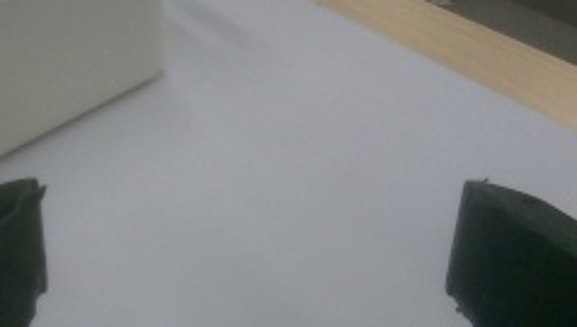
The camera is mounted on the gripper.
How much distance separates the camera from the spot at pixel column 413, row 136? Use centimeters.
32.7 cm
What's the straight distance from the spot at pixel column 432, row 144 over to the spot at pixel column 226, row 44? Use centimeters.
15.8 cm
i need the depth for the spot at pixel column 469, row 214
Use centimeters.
9.9 cm
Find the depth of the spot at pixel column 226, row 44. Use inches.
15.0 in
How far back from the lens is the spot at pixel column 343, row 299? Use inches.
9.8 in
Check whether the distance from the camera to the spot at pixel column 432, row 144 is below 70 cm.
yes
